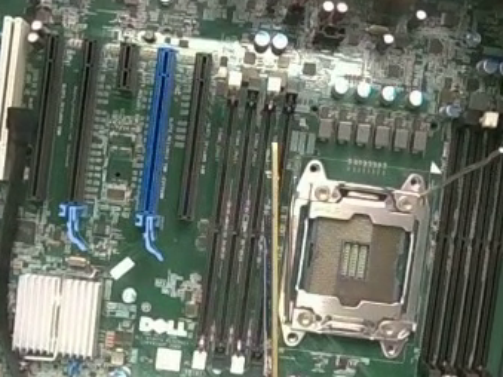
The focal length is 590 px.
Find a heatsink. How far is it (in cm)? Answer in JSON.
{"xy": [58, 315], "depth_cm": 31.7}
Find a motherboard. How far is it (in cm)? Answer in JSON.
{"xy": [209, 230], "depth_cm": 32.2}
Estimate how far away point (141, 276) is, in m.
0.324
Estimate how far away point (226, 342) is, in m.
0.321
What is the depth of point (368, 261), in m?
0.322
